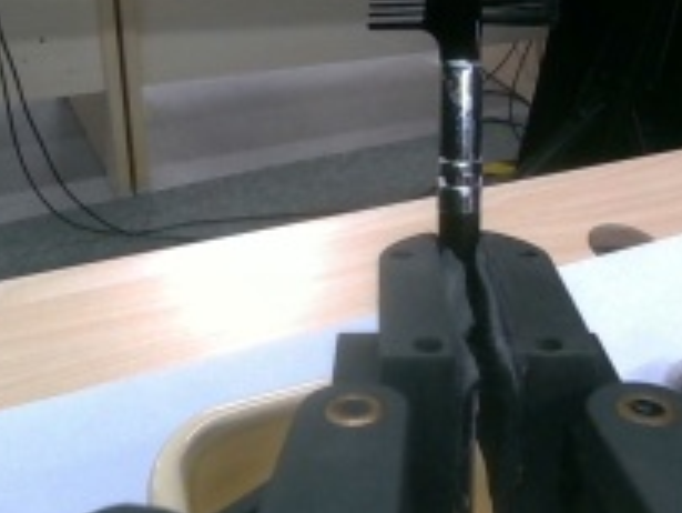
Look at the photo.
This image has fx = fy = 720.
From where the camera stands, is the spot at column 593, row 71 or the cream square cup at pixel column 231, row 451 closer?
cream square cup at pixel column 231, row 451

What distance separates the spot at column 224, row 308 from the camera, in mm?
350

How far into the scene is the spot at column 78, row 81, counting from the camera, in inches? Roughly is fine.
52

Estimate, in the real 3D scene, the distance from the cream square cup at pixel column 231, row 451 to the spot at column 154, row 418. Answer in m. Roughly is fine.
0.14

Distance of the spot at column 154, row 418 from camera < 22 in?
Yes

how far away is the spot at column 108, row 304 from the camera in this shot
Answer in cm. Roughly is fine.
35

